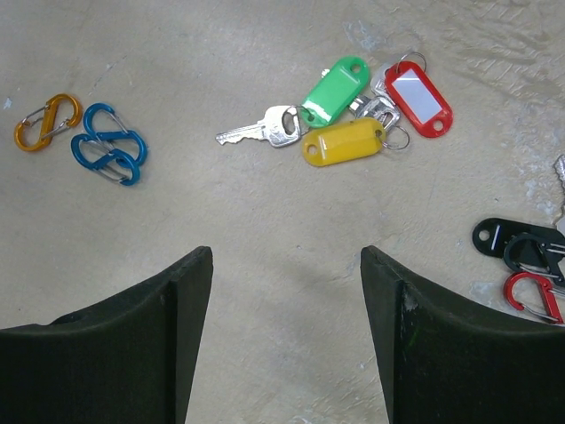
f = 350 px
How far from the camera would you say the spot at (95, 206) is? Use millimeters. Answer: 233 millimeters.
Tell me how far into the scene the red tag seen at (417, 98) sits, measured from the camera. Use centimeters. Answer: 19.9 centimeters.
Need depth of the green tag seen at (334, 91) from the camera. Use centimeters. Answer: 20.5 centimeters.
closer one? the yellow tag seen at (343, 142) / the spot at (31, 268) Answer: The yellow tag seen at (343, 142).
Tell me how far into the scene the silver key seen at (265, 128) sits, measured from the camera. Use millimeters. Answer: 214 millimeters.
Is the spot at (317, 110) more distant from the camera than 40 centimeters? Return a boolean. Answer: False
